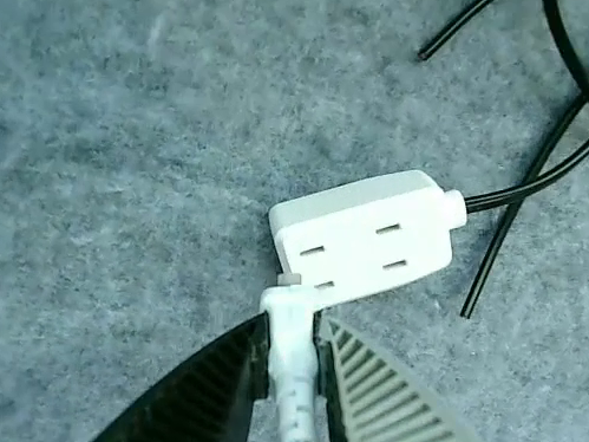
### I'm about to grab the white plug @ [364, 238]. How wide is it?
1.3 inches

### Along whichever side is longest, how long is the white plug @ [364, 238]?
2.3 inches

